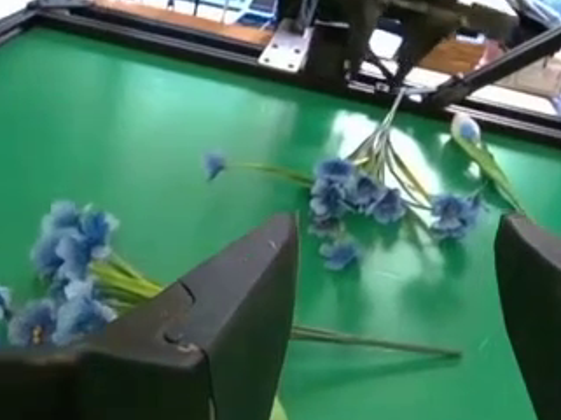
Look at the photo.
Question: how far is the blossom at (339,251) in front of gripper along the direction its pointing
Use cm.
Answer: ~29.3 cm

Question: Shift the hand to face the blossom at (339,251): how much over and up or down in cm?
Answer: left: 0.8 cm and down: 17.9 cm

